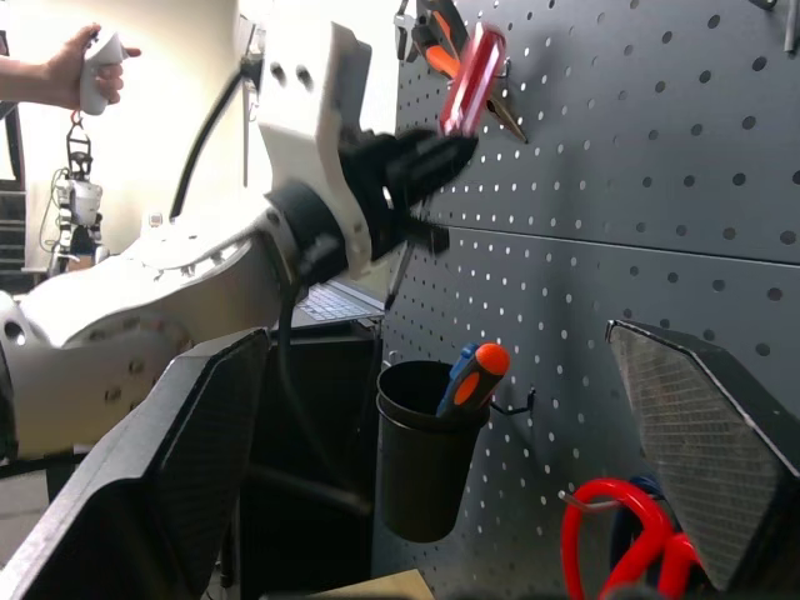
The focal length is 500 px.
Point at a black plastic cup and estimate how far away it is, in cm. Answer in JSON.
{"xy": [426, 450], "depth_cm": 32.6}
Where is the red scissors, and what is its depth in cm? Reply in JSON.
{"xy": [656, 543], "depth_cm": 20.0}
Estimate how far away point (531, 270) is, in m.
0.360
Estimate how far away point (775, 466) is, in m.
0.062
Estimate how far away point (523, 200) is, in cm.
36.9
